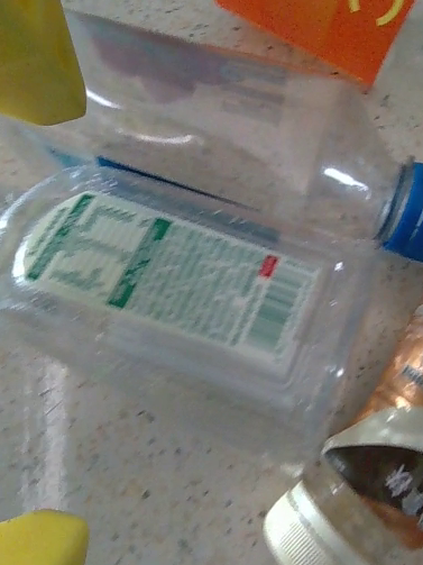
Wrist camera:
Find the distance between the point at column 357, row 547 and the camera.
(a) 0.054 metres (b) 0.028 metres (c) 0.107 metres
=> (c)
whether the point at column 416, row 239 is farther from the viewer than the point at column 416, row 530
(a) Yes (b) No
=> (a)
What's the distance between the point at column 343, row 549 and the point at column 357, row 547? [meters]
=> 0.003 metres
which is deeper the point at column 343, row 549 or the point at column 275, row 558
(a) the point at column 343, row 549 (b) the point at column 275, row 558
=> (b)
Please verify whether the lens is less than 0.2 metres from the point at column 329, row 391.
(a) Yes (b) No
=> (a)
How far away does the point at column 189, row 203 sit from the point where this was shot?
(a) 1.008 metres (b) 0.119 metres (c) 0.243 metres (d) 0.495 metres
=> (b)
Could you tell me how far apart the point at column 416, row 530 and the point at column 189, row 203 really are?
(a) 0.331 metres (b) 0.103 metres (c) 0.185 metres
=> (b)
